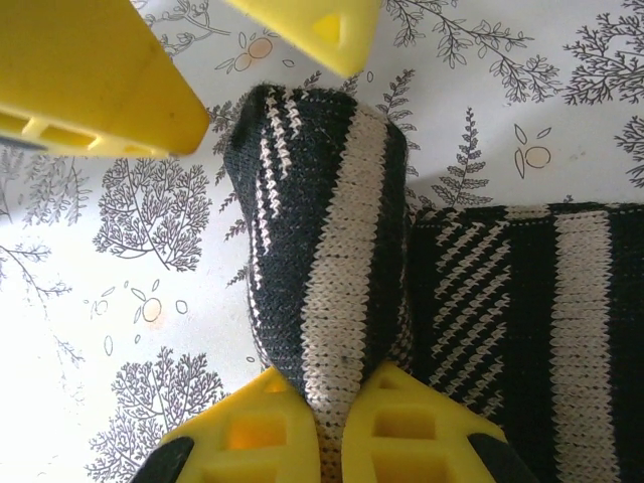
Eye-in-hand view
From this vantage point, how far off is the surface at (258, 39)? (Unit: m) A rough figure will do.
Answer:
0.18
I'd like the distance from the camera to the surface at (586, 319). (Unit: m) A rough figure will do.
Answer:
0.10
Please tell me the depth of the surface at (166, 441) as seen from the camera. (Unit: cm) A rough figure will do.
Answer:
6
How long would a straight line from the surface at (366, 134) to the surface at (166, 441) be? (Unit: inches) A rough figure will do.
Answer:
3
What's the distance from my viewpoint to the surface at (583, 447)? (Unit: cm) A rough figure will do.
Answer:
9
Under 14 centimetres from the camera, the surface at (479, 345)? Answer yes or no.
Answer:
yes
